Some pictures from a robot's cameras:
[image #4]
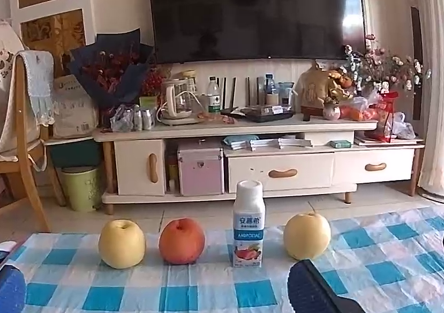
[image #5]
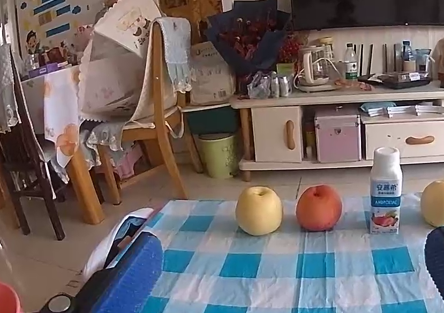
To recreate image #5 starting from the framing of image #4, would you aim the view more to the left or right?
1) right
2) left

2

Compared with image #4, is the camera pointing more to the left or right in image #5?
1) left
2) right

1

